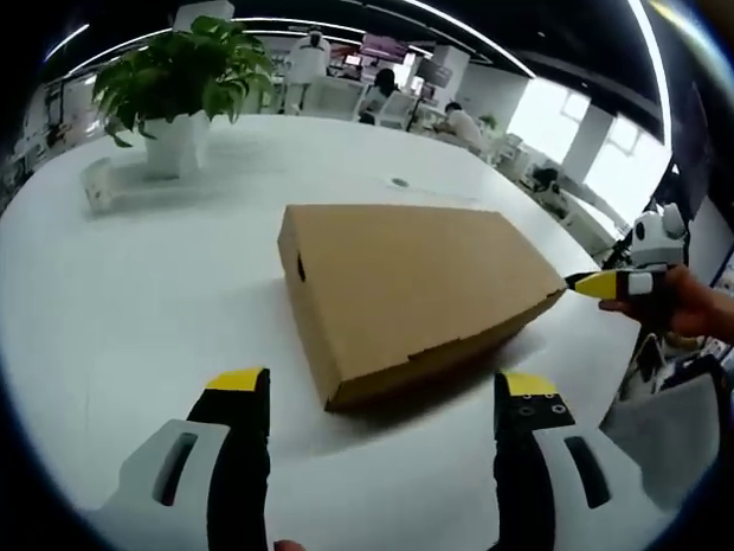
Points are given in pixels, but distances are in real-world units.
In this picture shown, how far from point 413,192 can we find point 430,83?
12.382 feet

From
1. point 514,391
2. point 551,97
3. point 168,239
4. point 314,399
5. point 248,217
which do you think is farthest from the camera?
point 551,97

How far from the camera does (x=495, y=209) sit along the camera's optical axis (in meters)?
0.594

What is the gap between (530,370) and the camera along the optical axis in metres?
0.255

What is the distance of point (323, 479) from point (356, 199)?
405 millimetres

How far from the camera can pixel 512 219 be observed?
23.01 inches

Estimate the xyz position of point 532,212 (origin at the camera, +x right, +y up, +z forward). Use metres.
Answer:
(0.562, 0.213, 0.706)

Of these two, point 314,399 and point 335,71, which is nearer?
point 314,399

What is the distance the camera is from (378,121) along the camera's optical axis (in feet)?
7.817

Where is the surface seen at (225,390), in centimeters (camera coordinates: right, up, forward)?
(-5.8, -4.7, 8.3)

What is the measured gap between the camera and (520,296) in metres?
0.200

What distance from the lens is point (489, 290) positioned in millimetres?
195

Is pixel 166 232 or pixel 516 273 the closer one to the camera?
pixel 516 273

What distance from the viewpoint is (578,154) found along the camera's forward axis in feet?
10.335

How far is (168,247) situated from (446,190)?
0.593m

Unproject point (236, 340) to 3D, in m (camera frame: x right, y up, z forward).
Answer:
(-0.120, -0.060, 0.203)

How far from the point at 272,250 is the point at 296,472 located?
0.242 m

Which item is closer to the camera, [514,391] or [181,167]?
[514,391]

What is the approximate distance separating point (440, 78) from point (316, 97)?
2.594 metres

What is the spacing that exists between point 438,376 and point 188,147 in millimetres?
522

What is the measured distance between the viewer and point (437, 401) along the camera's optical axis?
0.210m

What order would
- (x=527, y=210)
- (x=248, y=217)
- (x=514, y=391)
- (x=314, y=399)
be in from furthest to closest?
(x=527, y=210)
(x=248, y=217)
(x=314, y=399)
(x=514, y=391)

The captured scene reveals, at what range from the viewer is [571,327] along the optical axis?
1.094 ft
